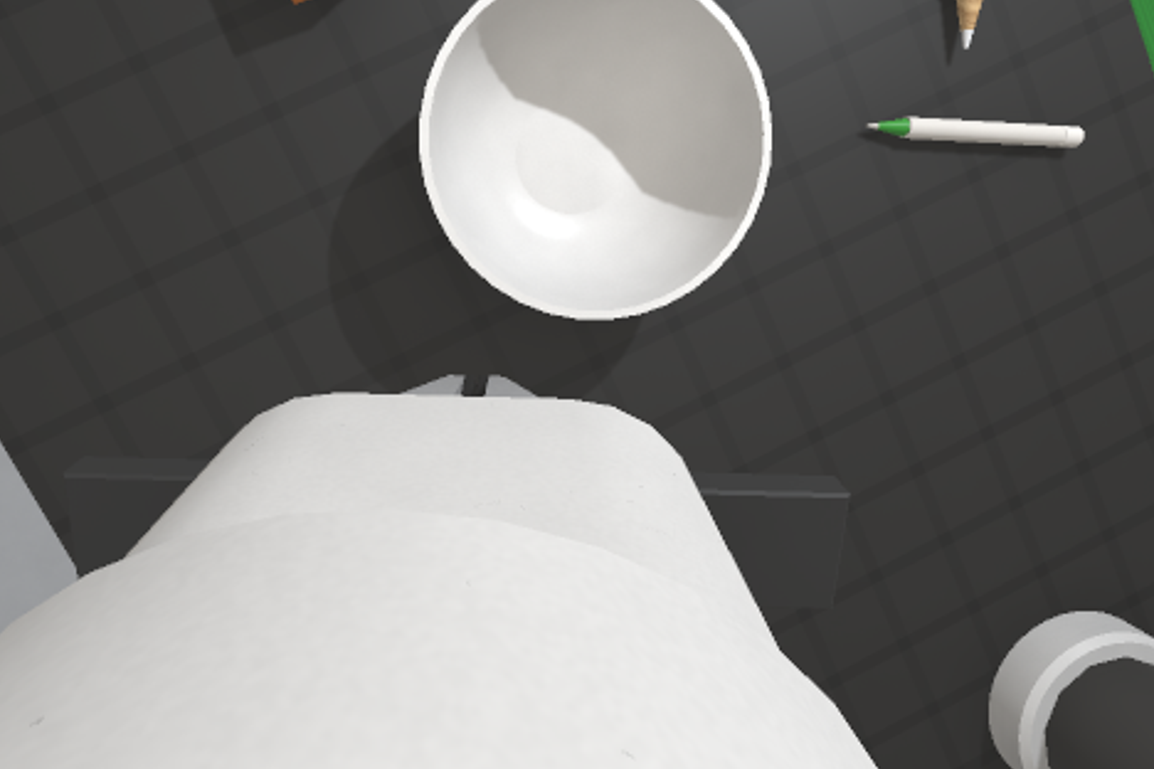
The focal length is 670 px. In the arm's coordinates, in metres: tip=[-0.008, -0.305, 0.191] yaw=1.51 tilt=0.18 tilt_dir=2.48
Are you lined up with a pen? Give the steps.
Pen: at (982, 131)
Going straight down, the gripper lands at: (460, 319)
Gap right in the image: about 0.219 m
Gap up in the image: about 0.084 m
Image right, in the arm's axes = (cos(yaw), sin(yaw)) = (cos(1.51), sin(1.51)) = (0.061, 0.998)
Image up, in the arm's axes = (-sin(yaw), cos(yaw)) = (-0.998, 0.061)
Move = gap right * image right + gap up * image up = 0.219 * (0.061, 0.998) + 0.084 * (-0.998, 0.061) = (-0.070, 0.224) m
New position = tip + move = (-0.008, -0.305) + (-0.070, 0.224) = (-0.078, -0.081) m
Distance to move = sqrt((-0.070)^2 + 0.224^2) = 0.235 m
Lined up (within 0.02 m)? 0.235 >= 0.02, so no
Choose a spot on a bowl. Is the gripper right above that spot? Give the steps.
Bowl: at (595, 136)
Going straight down, the gripper lands at: (460, 319)
Gap right in the image: about 0.052 m
Gap up in the image: about 0.076 m
Image right, in the arm's axes = (cos(yaw), sin(yaw)) = (cos(1.51), sin(1.51)) = (0.061, 0.998)
Image up, in the arm's axes = (-sin(yaw), cos(yaw)) = (-0.998, 0.061)
Move = gap right * image right + gap up * image up = 0.052 * (0.061, 0.998) + 0.076 * (-0.998, 0.061) = (-0.073, 0.057) m
New position = tip + move = (-0.008, -0.305) + (-0.073, 0.057) = (-0.081, -0.248) m
Distance to move = sqrt((-0.073)^2 + 0.057^2) = 0.093 m
Lined up (within 0.02 m)? 0.093 >= 0.02, so no
